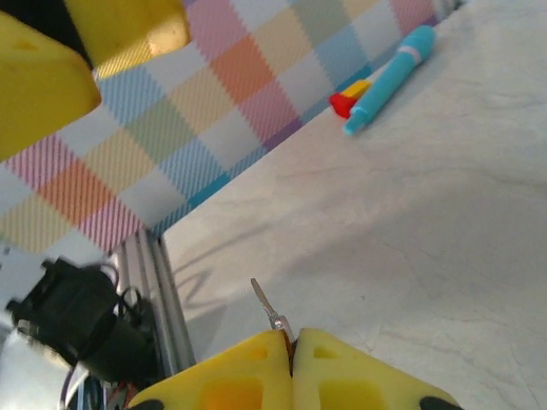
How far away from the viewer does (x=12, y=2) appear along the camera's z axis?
0.512 ft

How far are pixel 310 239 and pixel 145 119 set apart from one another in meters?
0.37

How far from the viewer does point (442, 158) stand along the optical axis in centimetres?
46.1

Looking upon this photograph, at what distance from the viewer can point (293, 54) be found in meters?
0.73

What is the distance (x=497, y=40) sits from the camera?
57.8 cm

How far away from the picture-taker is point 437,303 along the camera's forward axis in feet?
1.10

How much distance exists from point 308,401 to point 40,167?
2.315 ft

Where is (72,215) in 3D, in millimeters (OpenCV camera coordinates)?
(-339, 18, 704)

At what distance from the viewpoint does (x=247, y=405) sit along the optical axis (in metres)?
0.07

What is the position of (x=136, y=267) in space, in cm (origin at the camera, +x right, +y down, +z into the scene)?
(-21.6, 9.8, 66.0)

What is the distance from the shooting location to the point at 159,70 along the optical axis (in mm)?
664

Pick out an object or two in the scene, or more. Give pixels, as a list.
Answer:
- key (266,306)

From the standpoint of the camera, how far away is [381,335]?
0.34 metres

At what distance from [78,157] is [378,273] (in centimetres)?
51.9

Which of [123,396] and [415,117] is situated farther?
[415,117]

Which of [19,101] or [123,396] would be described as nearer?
[19,101]

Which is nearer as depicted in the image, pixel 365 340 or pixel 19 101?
pixel 19 101

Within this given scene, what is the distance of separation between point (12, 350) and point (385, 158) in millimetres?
658
